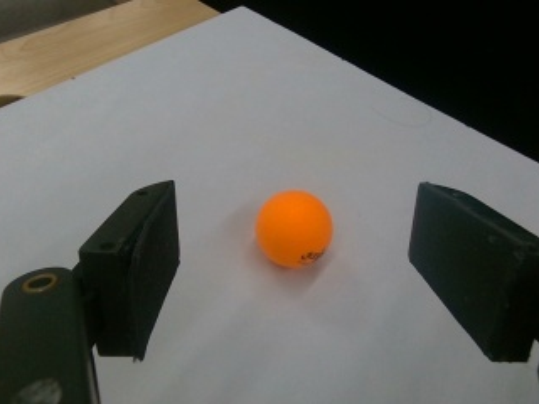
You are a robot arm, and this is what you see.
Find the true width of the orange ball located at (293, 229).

39 millimetres

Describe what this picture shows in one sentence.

An orange ball with a small dark marking sits on a white surface between the two black jaws of a gripper.

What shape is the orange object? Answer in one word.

Round

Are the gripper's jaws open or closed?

The gripper's jaws are open.

